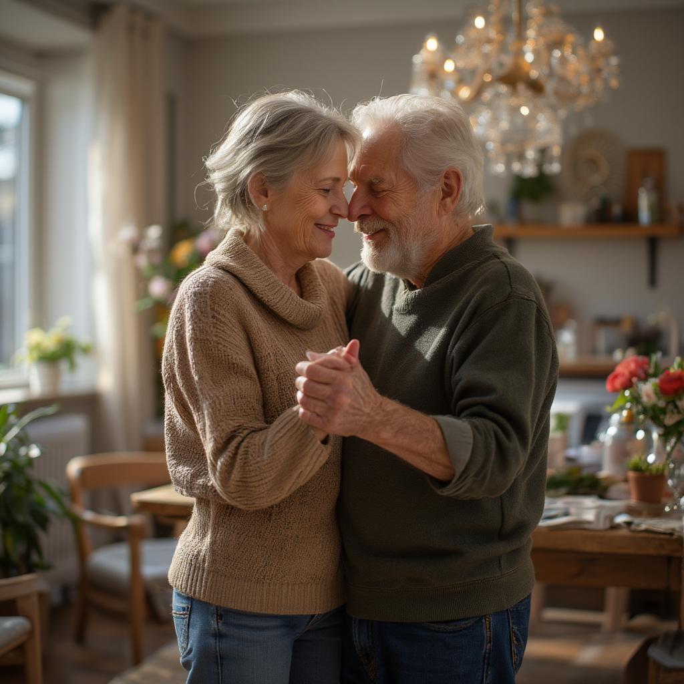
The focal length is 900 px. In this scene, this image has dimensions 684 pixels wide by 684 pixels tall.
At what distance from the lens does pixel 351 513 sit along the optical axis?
162 centimetres

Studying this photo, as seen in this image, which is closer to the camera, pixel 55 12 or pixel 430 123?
pixel 430 123

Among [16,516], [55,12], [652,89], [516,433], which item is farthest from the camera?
[652,89]

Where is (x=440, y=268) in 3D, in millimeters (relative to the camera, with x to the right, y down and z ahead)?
(183, -137, 1682)

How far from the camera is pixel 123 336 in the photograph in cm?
497

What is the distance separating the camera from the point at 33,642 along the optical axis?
269cm

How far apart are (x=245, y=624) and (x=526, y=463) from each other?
56 cm

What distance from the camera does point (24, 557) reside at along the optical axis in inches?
130

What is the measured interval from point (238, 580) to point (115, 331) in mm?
3575

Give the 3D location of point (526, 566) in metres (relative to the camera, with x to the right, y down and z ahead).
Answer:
(0.33, 0.41, 1.64)

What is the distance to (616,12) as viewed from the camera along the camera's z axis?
18.7ft

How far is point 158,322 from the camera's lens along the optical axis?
532 centimetres

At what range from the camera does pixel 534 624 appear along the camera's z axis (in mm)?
3994

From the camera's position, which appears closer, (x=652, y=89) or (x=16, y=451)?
(x=16, y=451)

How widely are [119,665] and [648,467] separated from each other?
7.46ft

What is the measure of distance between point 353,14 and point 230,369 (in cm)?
492

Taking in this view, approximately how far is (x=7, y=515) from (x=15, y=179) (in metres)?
2.45

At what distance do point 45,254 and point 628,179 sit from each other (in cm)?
365

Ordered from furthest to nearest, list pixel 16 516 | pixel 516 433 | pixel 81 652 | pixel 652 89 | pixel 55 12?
pixel 652 89, pixel 55 12, pixel 81 652, pixel 16 516, pixel 516 433

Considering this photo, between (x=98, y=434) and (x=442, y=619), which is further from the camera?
(x=98, y=434)

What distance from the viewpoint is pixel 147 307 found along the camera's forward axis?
196 inches

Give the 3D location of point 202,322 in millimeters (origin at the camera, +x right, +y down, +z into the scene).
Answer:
(-228, -32, 1476)

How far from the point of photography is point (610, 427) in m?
2.83
